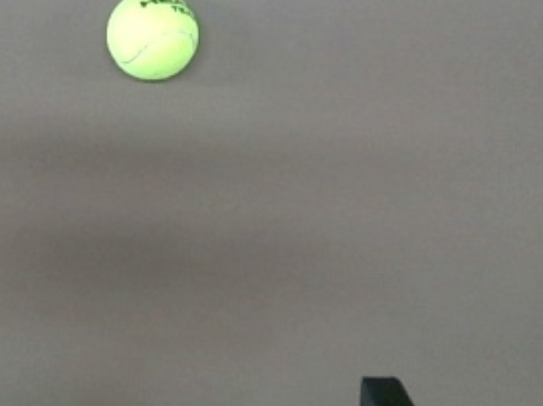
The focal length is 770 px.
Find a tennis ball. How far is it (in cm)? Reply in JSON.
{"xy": [153, 34], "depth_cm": 53.2}
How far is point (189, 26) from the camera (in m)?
0.544
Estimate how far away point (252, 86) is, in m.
0.597
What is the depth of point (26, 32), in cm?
58.9
